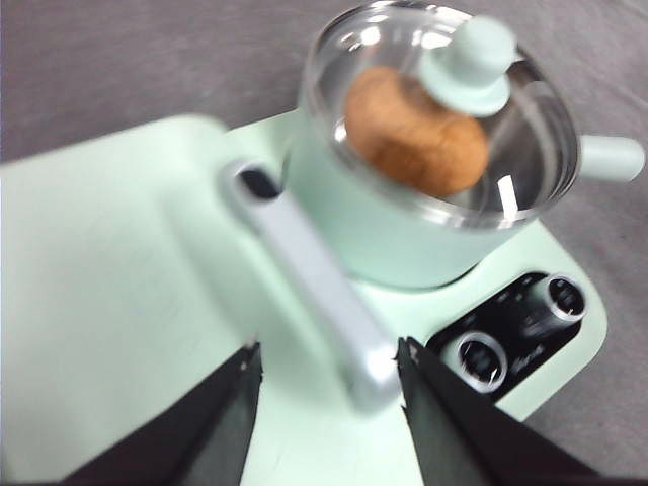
Is the potato at <413, 129> sitting left or right of the fingertips? Right
Advance the TCP 35 centimetres along its approach direction: would it remain short of the potato at <413, 129>? Reply YES or NO. NO
wrist camera: gripper needs up or down to point at the potato at <413, 129>? Up
